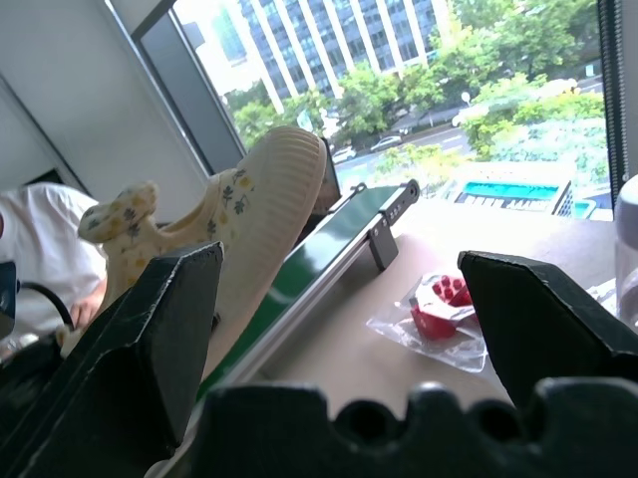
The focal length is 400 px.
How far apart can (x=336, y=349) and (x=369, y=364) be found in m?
0.05

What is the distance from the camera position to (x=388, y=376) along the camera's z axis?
37.3 centimetres

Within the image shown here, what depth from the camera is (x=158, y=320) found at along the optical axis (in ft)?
0.20

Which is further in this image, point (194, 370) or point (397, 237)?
point (397, 237)

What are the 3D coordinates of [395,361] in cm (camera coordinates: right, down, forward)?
(7.9, 12.1, 38.6)

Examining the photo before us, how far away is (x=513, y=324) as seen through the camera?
0.08m

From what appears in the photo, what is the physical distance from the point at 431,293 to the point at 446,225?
200 millimetres

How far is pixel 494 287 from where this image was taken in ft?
0.28

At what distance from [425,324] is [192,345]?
1.085 feet

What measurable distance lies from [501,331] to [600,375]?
25mm

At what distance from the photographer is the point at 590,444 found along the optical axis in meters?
0.05

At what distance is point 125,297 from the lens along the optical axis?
0.07 m

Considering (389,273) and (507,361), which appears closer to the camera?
(507,361)

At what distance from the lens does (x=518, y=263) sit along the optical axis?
0.08 metres

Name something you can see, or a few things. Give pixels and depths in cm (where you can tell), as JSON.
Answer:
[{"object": "clear bottle", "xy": [625, 239]}, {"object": "long green conveyor", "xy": [329, 264], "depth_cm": 48.7}]

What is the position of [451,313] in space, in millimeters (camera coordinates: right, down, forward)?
(125, 69, 361)

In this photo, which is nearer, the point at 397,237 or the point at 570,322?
the point at 570,322

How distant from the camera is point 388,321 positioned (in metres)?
0.44
